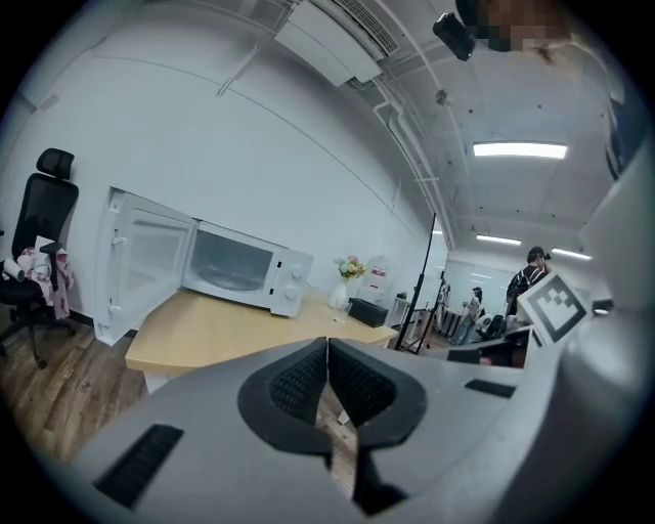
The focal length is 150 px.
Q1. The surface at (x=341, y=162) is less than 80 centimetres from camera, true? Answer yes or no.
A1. no

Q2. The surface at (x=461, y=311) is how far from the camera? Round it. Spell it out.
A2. three hundred seventy-eight centimetres

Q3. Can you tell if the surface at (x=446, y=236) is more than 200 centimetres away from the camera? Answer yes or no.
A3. yes

